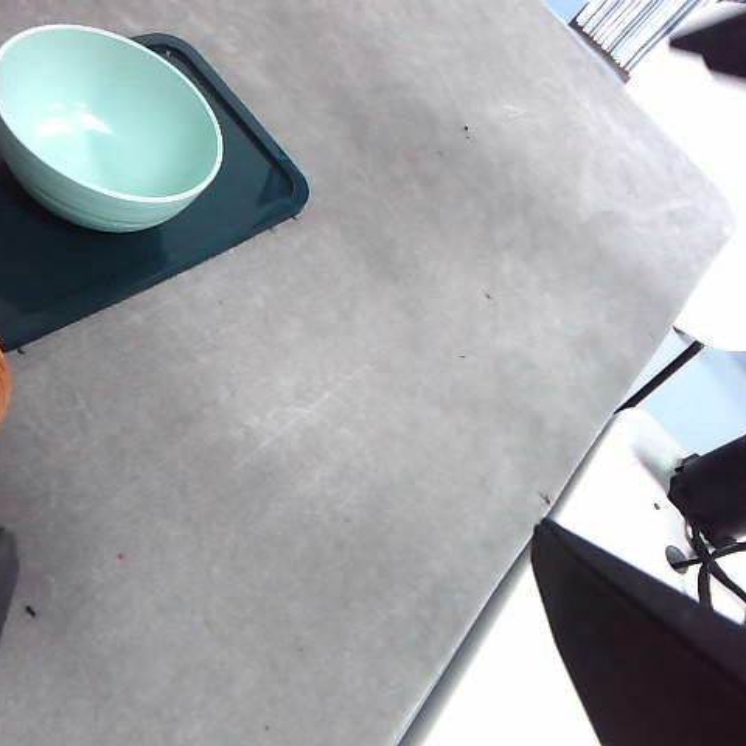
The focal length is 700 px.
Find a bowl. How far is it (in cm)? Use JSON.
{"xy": [108, 135], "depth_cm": 43.1}
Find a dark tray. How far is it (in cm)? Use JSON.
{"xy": [33, 272], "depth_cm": 36.4}
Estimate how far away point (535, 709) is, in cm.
37.3
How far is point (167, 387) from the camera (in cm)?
36.9
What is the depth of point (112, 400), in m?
0.35
